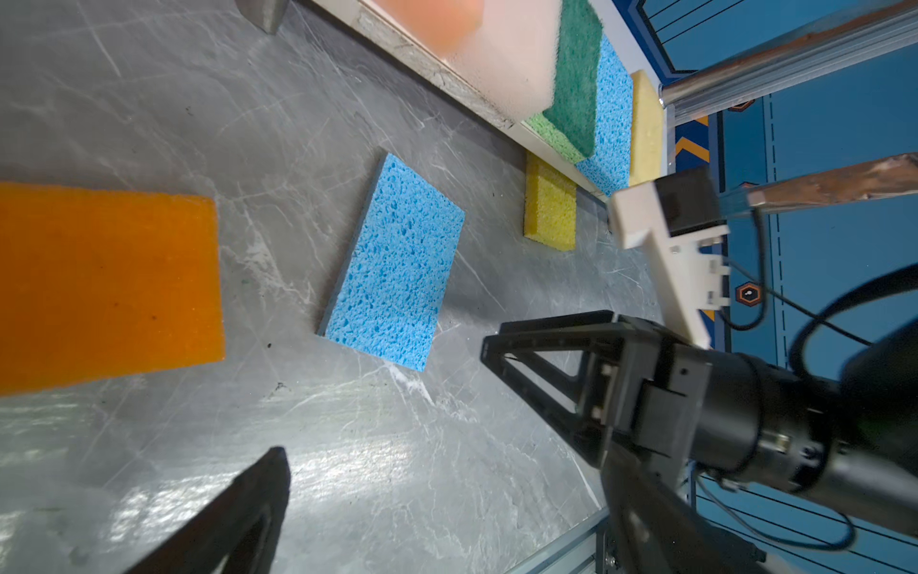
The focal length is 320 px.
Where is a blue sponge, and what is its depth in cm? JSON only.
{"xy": [387, 300], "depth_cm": 21.0}
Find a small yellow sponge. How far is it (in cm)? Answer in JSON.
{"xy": [550, 220], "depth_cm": 33.4}
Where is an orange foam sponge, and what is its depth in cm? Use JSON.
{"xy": [110, 285], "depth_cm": 12.5}
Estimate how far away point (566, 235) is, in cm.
35.5
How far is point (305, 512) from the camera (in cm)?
18.5
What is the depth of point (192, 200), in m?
0.142
